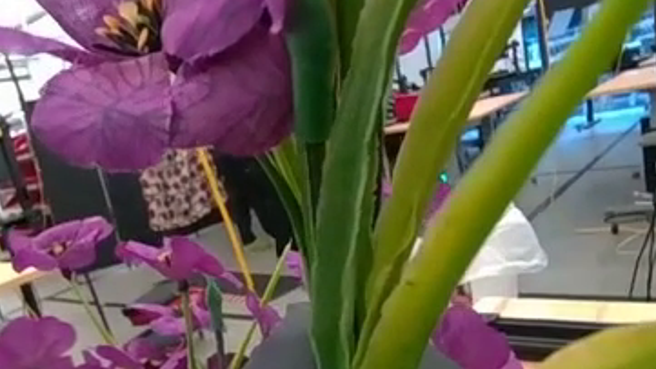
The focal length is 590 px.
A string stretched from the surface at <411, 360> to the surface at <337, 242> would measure 18 millimeters.
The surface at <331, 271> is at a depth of 80 millimeters.
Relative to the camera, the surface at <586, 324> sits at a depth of 717 millimeters.
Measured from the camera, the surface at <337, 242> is 80 millimeters away.
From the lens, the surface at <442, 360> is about 81 millimeters away.
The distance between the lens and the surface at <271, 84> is 89 millimeters.
